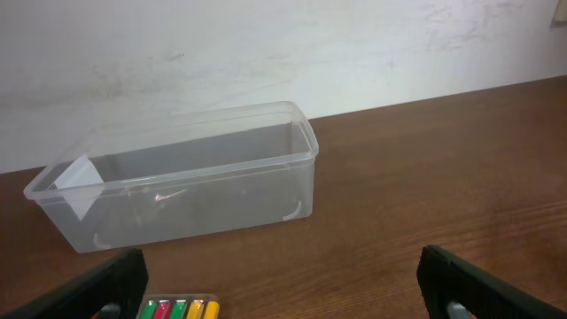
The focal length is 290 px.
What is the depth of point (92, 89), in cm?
53.4
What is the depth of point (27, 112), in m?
0.527
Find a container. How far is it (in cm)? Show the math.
Position in the image: (201, 173)
Opposite edges: (29, 199), (314, 157)
Apparent size = √((314 - 29)² + (199 - 157)²) = 288 px
Actual size ≈ 29.4 cm
Distance = focal length · actual size / apparent size = 290 · 29.4 / 288 = 29.6 cm
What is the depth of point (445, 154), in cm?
47.5
